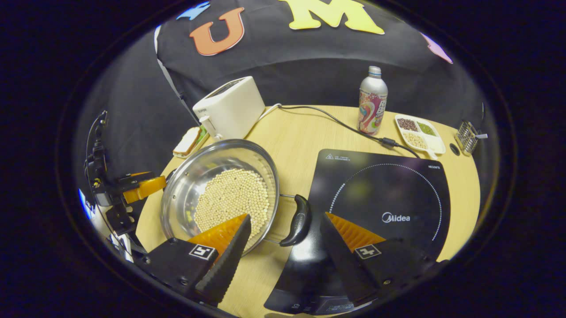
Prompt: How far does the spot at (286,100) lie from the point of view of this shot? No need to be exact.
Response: 58 cm

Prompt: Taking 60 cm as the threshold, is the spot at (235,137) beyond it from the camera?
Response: no

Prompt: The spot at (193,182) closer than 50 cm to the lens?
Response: yes

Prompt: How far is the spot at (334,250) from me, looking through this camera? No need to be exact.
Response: 9 cm

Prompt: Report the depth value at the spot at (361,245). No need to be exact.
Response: 7 cm

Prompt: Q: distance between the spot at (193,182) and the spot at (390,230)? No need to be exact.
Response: 38 cm

